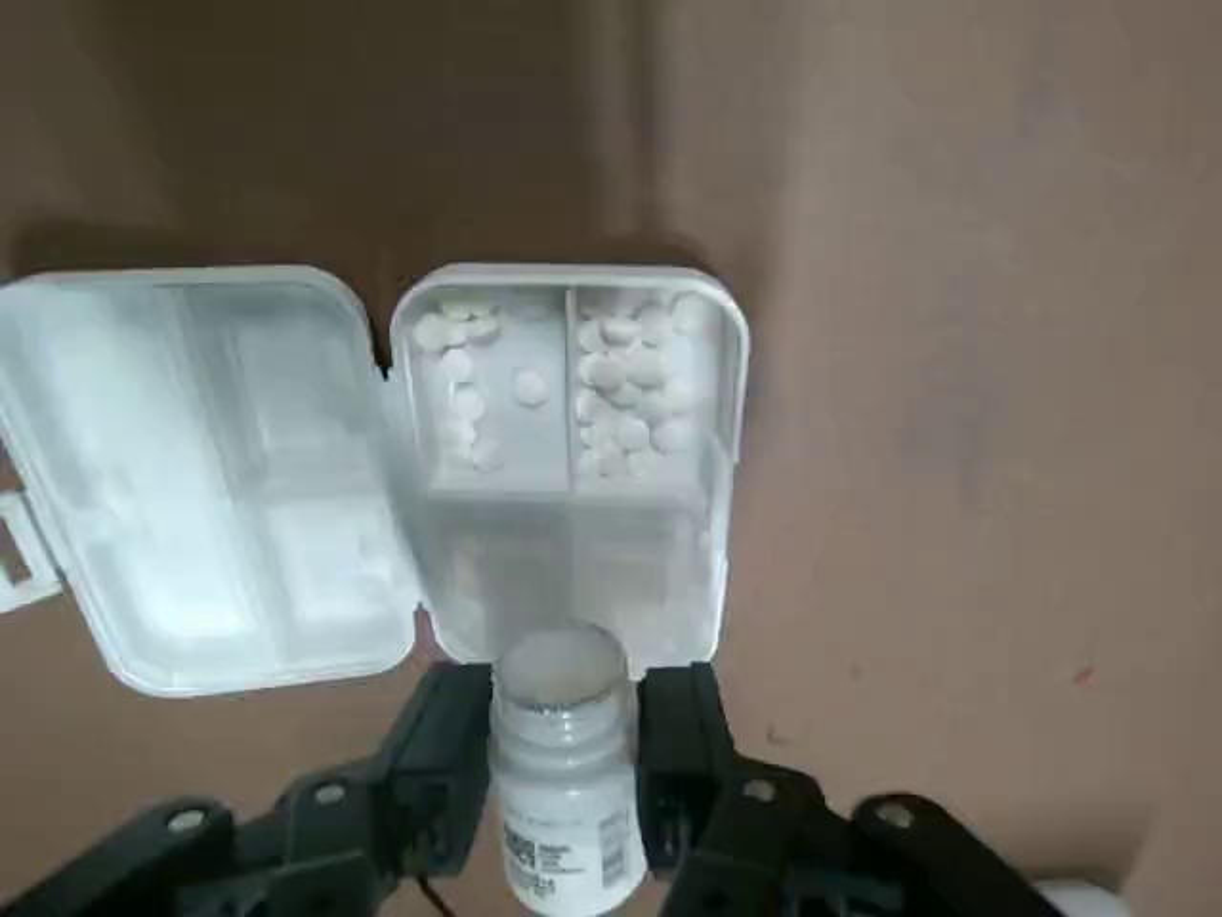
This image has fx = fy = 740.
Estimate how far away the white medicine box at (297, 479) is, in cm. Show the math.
Physical size ≈ 15.1 cm
Edges: (28, 483), (732, 474)
Apparent size = √((732 - 28)² + (483 - 474)²) = 704 px
Depth = focal length × physical size / apparent size = 740 × 15.1 / 704 = 15.9 cm
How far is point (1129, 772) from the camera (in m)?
0.271
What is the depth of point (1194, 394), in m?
0.189
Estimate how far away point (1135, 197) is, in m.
0.162
